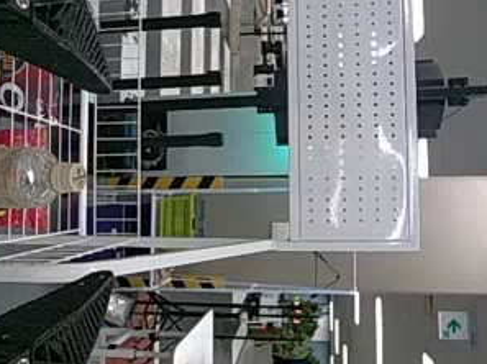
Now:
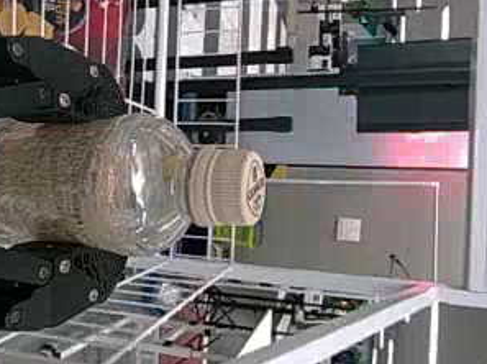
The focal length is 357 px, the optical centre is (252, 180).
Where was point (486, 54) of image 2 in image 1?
[293, 90]
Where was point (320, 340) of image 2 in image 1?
[166, 253]
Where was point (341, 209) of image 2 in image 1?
[274, 214]
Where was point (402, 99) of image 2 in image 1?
hidden
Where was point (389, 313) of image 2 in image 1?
[224, 248]
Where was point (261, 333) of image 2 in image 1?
[201, 329]
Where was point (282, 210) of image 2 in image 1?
[222, 218]
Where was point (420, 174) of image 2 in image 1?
hidden
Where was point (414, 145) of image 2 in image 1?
hidden
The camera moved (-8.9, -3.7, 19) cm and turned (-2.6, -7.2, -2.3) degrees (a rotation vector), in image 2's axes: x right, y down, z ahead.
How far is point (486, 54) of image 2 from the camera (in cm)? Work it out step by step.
In image 1: (293, 90)
Lens distortion: small
With the camera's turn undone = (293, 90) rotated by (2.6, 7.2, 2.3) degrees = (344, 73)
Disparity in x = 344 - 486 = -142 px
Pixels from centre = 344 - 252 = 92 px
Depth = (focal length * move right - pixels from centre * move ahead) / disparity = (357 * (-8.9) - 92 * 19) / (-142) = (-3177.3 - 1748) / (-142) = -4925.3 / (-142) = 34.7 cm
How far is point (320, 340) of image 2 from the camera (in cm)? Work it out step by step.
In image 1: (166, 253)
Lens distortion: small
With the camera's turn undone = (166, 253) rotated by (2.6, 7.2, 2.3) degrees = (210, 232)
Disparity in x = 210 - 320 = -110 px
Pixels from centre = 210 - 252 = -42 px
Depth = (focal length * move right - pixels from centre * move ahead) / disparity = (357 * (-8.9) - (-42) * 19) / (-110) = (-3177.3 - (-798)) / (-110) = -2379.3 / (-110) = 21.6 cm
